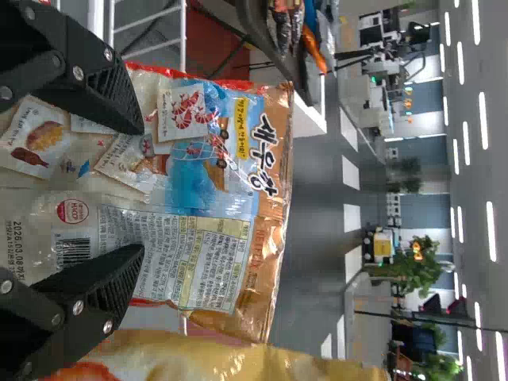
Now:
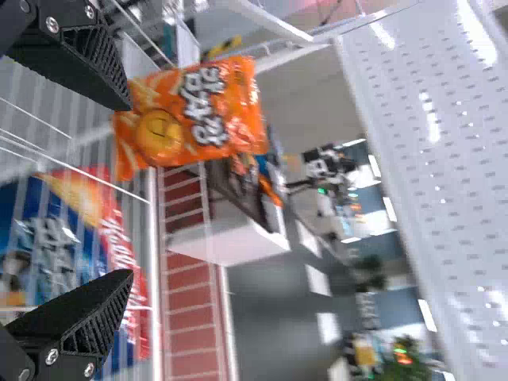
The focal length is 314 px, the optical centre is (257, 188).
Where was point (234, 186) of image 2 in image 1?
[271, 31]
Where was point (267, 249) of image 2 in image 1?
[306, 129]
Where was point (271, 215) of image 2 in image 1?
[311, 81]
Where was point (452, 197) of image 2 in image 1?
out of view
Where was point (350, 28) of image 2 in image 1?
out of view
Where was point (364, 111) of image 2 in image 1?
out of view
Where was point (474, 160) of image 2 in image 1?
out of view
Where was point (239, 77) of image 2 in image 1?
out of view
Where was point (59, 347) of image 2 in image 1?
on the gripper
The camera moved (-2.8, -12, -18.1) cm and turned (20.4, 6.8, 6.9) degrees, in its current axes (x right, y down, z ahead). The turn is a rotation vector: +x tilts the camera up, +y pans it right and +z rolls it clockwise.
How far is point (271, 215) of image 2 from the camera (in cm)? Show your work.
Match in image 1: (311, 81)
Lens distortion: small
With the camera's turn undone = (311, 81) rotated by (-20.4, -6.8, -6.9) degrees = (265, 194)
Shift in y = 194 - 215 = -21 px
Pixels from centre = 194 - 188 = 6 px
Depth = (focal length * move down - pixels from centre * move ahead) / shift = (314 * (-12) - 6 * (-18.1)) / (-21) = (-3768 - (-108.6)) / (-21) = -3659.4 / (-21) = 174.3 cm
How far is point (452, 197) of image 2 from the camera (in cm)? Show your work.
Match in image 1: out of view, so can't triangulate
Estimated depth: about 34.6 cm
